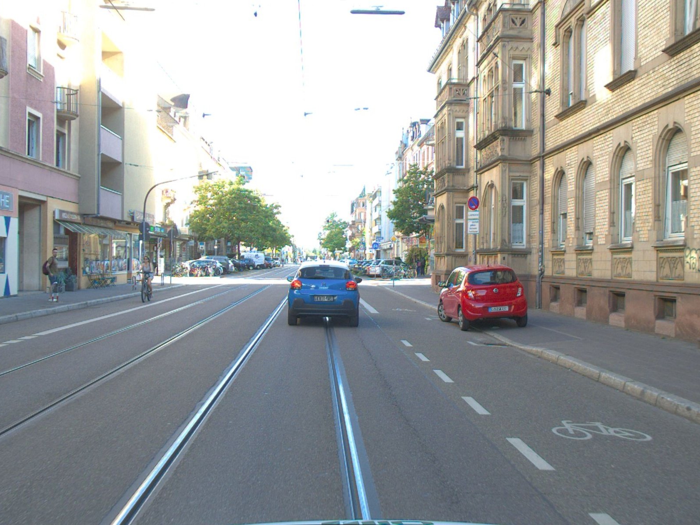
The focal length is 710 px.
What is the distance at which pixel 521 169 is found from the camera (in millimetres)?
22949

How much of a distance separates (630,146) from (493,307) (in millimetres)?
4708

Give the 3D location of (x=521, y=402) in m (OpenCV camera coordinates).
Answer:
(1.92, 1.50, 7.96)

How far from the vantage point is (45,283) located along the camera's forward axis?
2840 centimetres

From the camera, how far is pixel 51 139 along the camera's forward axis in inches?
1128

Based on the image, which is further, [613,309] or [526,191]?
[526,191]

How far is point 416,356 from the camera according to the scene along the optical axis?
37.5 feet

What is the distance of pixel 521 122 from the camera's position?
23619 mm

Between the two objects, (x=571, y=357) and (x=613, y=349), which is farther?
(x=613, y=349)

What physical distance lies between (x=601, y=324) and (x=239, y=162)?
37642 mm

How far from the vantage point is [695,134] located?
1327 centimetres

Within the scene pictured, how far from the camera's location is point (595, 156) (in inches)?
711

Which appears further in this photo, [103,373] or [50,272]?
[50,272]

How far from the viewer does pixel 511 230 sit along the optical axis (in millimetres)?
22993

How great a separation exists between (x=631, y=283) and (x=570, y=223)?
165 inches

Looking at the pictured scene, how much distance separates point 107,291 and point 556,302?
20167 millimetres

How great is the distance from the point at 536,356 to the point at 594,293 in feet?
20.1

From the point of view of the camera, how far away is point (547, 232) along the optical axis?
71.3 feet

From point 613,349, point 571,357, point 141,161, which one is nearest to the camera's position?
point 571,357

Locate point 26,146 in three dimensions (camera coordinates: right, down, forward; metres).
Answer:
(-12.08, -4.13, 26.20)

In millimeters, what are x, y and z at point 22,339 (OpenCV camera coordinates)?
(-6325, 1416, 13584)

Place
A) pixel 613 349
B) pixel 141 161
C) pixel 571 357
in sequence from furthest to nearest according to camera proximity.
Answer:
pixel 141 161 → pixel 613 349 → pixel 571 357

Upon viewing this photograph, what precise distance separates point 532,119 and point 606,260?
23.2ft
